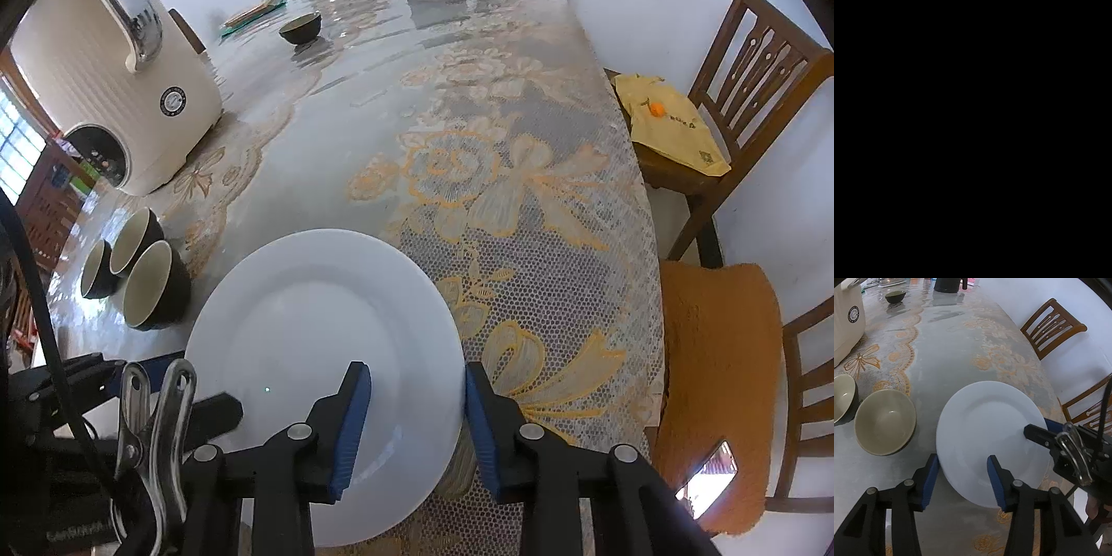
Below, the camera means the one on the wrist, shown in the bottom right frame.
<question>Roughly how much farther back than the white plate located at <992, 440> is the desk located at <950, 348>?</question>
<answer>4.1 cm.</answer>
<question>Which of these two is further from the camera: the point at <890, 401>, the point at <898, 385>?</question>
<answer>The point at <898, 385>.</answer>
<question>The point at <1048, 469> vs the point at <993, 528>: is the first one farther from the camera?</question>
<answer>Yes.</answer>
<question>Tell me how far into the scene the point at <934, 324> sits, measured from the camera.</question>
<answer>19.8 cm.</answer>
